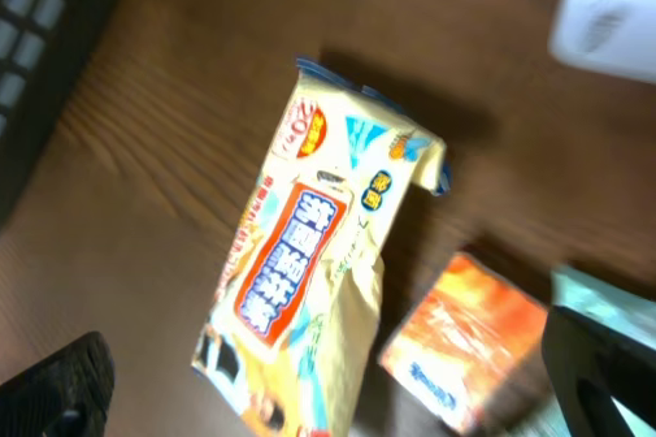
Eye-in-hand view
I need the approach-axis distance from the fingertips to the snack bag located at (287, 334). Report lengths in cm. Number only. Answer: 9.3
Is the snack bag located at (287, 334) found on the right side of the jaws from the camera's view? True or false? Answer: False.
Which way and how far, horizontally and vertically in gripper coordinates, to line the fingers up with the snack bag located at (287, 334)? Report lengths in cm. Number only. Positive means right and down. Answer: [-1.4, 7.8]
